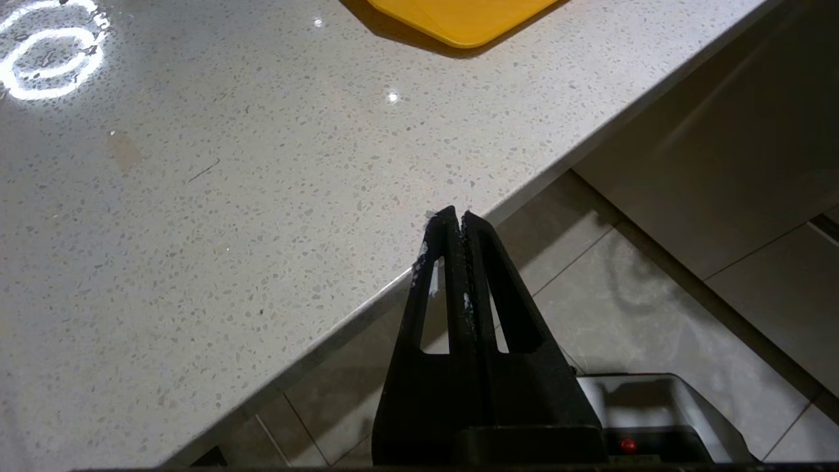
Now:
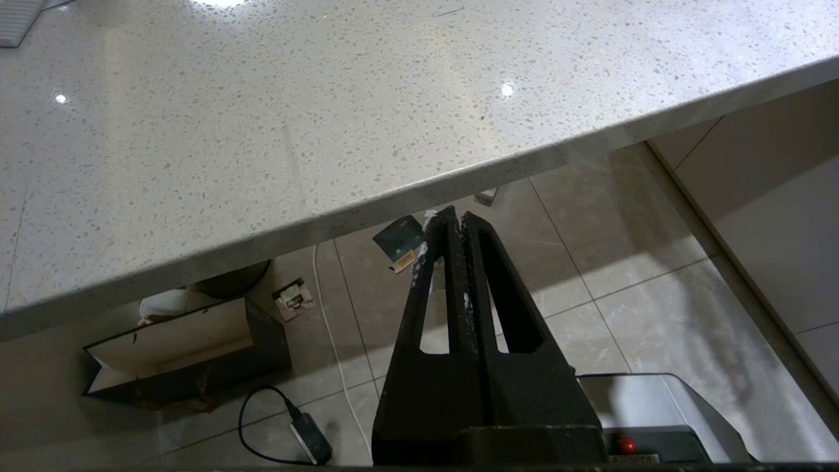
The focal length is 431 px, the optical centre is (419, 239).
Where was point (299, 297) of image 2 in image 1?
hidden
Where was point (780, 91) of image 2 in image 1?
[589, 151]
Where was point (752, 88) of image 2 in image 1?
[557, 167]
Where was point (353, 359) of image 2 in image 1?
[302, 453]
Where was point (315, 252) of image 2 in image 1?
hidden
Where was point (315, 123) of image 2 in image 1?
[48, 388]
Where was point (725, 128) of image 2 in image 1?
hidden
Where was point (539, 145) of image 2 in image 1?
[334, 328]
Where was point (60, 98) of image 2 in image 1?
out of view
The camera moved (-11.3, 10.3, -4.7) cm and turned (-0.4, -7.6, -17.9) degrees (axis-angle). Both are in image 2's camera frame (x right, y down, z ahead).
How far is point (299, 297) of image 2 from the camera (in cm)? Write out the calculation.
Same point in image 1: hidden, so can't triangulate
Depth by eye ≈ 113.7 cm
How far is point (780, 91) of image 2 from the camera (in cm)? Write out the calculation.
Same point in image 1: (589, 151)
Lens distortion: small
With the camera's turn undone = (589, 151) rotated by (0.4, 7.6, 17.9) degrees = (680, 212)
Disparity in y = 212 − 91 = 121 px
Pixels from centre = 212 − 239 = -27 px
Depth = (focal length × move down − pixels from centre × move ahead) / disparity = (431 × 10.3 − (-27) × (-4.7)) / 121 = (4439.3 − 126.9) / 121 = 4312.4 / 121 = 35.6 cm
